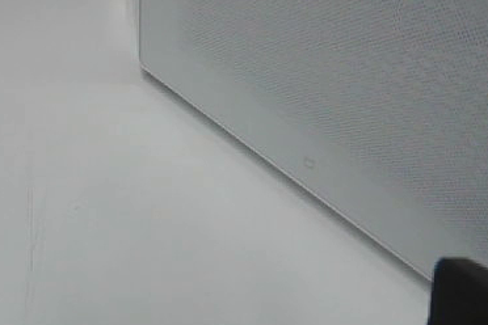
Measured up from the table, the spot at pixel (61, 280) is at 0.0 centimeters.
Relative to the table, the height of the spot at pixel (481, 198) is 9.8 centimeters.
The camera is 37.0 centimeters above the table.
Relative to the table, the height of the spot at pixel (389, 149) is 9.1 centimeters.
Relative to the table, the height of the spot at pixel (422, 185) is 8.1 centimeters.
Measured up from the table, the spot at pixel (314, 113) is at 8.1 centimeters.
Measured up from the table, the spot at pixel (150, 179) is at 0.0 centimeters.
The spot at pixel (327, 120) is 8.2 centimeters above the table.
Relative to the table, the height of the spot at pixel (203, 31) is 8.7 centimeters.
